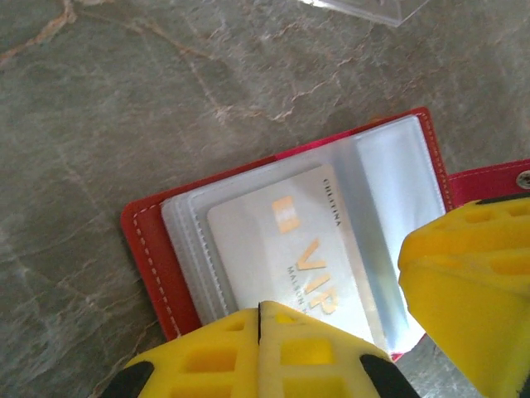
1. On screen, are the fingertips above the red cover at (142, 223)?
no
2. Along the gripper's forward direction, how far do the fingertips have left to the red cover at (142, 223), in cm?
1.1 cm
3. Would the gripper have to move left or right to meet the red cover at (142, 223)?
left
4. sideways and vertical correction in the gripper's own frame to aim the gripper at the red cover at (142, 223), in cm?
left 3.5 cm; up 2.5 cm
